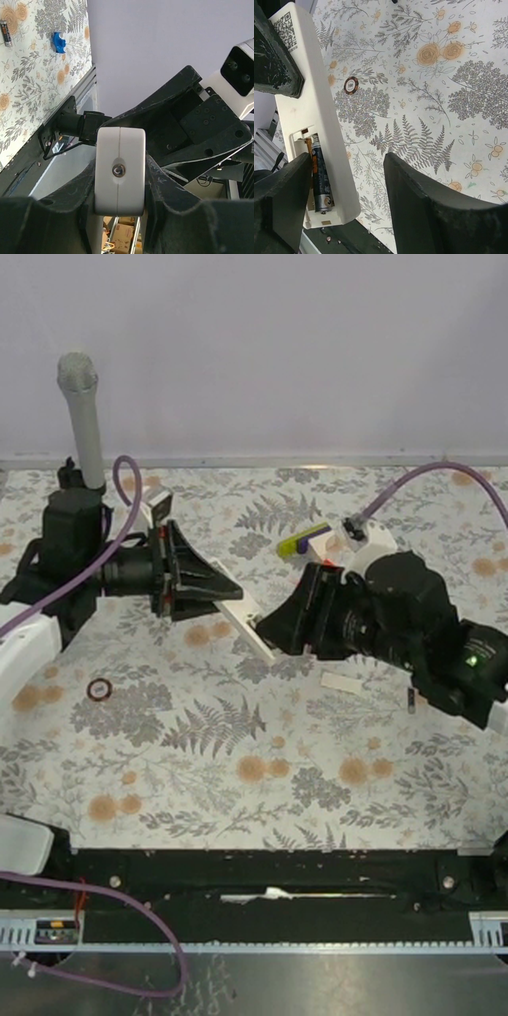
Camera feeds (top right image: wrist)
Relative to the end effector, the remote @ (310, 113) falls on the left.
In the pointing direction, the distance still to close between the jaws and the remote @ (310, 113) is 0.6 inches.
